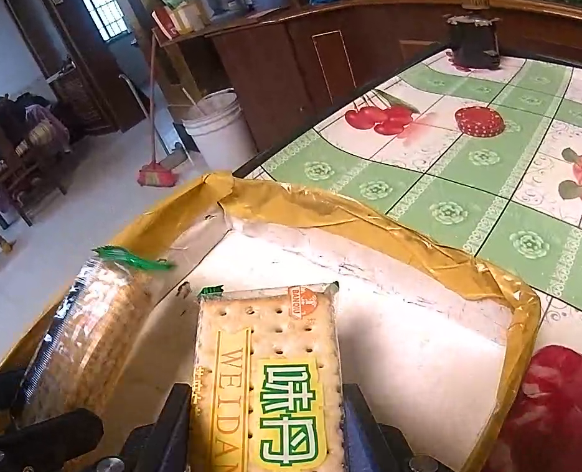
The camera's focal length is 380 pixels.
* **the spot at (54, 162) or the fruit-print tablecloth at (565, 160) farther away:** spot at (54, 162)
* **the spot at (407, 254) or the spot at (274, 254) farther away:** spot at (274, 254)
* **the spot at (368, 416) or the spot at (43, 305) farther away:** spot at (43, 305)
